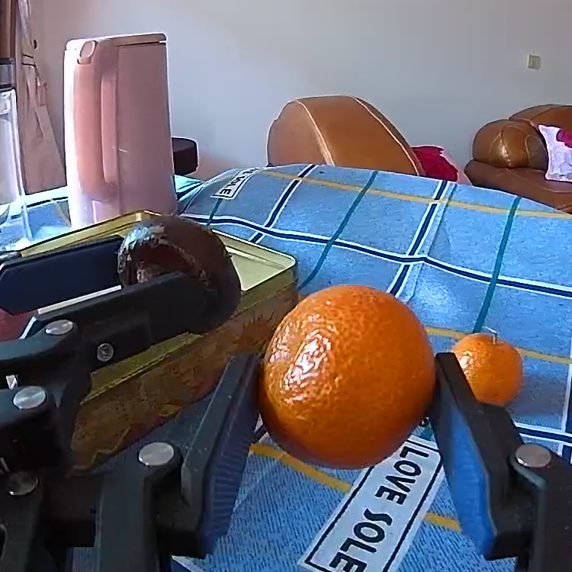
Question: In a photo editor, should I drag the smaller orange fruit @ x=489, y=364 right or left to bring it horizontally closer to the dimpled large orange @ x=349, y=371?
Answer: Left.

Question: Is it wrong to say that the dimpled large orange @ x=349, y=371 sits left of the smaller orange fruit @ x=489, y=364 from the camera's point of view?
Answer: No.

